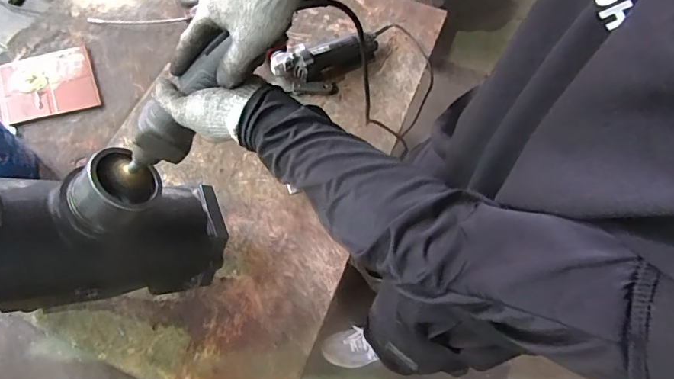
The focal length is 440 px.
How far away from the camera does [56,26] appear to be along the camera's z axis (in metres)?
1.050

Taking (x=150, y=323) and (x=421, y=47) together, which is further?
(x=421, y=47)

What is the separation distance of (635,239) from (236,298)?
0.724 meters

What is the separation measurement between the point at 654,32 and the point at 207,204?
668mm

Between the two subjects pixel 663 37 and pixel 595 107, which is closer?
pixel 663 37

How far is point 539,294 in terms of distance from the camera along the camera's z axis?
0.243 metres

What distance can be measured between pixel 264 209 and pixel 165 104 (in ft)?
1.600

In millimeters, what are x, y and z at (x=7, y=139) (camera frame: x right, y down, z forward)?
(-636, -97, 820)

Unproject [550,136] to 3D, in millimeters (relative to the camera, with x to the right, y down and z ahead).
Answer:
(125, -31, 267)

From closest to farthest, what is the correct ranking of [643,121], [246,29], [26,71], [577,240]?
[643,121], [577,240], [246,29], [26,71]

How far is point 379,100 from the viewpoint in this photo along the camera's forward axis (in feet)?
3.452

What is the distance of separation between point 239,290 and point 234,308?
0.114 feet

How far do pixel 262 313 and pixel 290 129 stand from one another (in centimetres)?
52.1

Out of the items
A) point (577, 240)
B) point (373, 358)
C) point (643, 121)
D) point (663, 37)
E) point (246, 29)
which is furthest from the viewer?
point (373, 358)

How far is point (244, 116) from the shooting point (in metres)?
0.416

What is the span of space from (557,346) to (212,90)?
35.7cm

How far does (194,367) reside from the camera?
771mm

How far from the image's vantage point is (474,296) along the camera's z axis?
0.944 feet

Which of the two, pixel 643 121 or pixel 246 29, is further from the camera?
pixel 246 29

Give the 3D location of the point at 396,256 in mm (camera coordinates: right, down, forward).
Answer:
(45, 51, 342)

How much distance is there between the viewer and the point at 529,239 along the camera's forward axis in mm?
259

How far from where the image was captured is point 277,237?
34.88 inches

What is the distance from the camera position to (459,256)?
309mm
